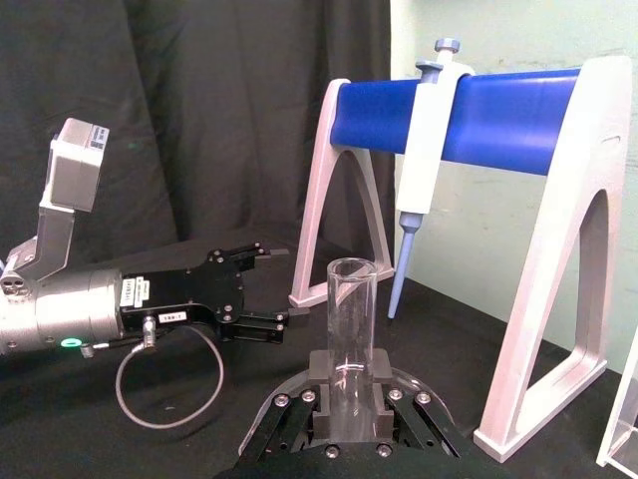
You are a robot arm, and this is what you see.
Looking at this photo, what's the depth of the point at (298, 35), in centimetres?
The point at (298, 35) sits about 73.8 cm away.
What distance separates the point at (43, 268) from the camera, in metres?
Somewhere near 0.263 m.
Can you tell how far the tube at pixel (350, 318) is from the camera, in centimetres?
It's 13.2 cm away.
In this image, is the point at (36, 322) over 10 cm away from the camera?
yes
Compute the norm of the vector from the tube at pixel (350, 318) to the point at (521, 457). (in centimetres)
26.6 cm or so.
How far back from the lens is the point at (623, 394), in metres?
Somewhere near 0.265 m.
